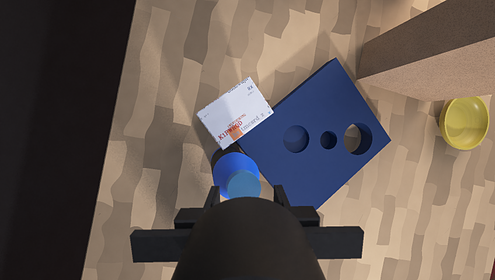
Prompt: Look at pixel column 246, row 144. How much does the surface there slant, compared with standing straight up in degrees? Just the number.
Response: 90

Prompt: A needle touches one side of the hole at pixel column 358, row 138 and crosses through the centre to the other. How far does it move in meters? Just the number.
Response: 0.053

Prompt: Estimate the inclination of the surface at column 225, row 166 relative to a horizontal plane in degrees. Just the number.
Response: 68

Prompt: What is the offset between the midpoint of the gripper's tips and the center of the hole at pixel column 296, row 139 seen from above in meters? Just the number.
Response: 0.111

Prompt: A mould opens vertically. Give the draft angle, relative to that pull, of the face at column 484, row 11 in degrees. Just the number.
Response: 0

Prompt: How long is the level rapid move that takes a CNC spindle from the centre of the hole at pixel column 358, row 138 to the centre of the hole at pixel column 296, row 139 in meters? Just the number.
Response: 0.107

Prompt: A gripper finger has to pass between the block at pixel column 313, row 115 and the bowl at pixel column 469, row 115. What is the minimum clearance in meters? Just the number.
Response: 0.112

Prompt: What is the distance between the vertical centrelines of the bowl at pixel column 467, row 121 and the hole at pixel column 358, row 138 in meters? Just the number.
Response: 0.227

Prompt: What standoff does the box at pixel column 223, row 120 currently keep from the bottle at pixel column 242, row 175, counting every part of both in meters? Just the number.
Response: 0.010

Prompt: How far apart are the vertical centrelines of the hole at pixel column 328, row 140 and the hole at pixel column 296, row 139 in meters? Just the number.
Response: 0.055

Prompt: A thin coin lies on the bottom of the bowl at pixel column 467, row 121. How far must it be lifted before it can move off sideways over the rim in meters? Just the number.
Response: 0.022

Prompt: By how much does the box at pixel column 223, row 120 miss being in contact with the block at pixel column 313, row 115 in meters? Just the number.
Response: 0.010

